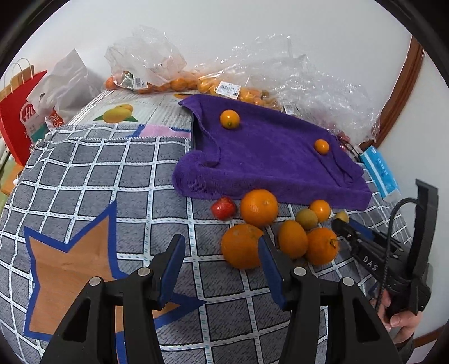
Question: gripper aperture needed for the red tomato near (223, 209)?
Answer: Around 0.9 inches

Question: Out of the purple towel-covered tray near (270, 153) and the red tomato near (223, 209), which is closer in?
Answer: The red tomato

